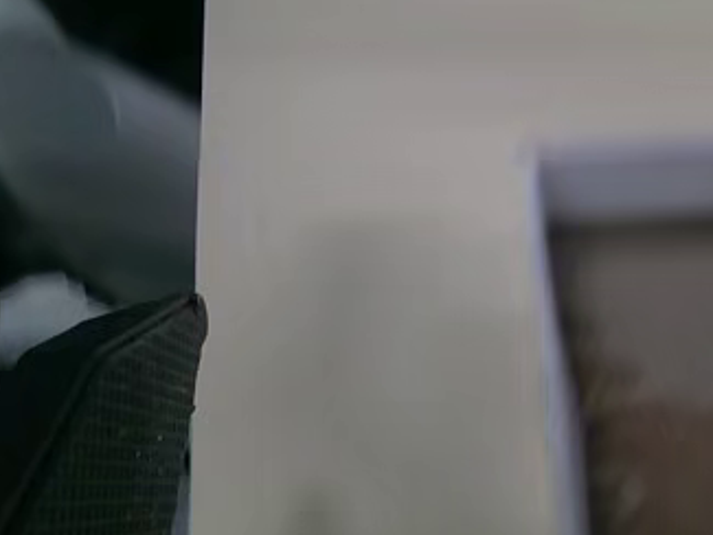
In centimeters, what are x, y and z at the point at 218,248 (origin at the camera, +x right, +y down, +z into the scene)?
(-2.3, -0.3, 14.6)

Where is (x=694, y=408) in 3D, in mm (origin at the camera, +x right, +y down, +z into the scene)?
(46, 19, 115)

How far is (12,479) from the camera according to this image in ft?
0.207

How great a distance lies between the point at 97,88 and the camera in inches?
14.59

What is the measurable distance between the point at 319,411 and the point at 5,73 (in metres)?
0.251

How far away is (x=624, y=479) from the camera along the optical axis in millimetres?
113

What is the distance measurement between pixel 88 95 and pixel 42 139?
0.038 m

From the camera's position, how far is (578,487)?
0.114 metres

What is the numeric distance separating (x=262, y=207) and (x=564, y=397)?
0.061m

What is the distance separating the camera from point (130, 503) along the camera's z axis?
0.078 meters

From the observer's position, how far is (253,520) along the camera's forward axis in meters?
0.123

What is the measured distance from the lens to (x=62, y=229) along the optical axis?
34.7 cm

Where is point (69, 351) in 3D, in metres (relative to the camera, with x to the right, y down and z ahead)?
(-0.025, 0.007, 0.077)

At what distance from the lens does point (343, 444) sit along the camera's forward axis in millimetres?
125

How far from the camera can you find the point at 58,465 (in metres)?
0.066

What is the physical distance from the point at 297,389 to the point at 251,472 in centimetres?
1.4
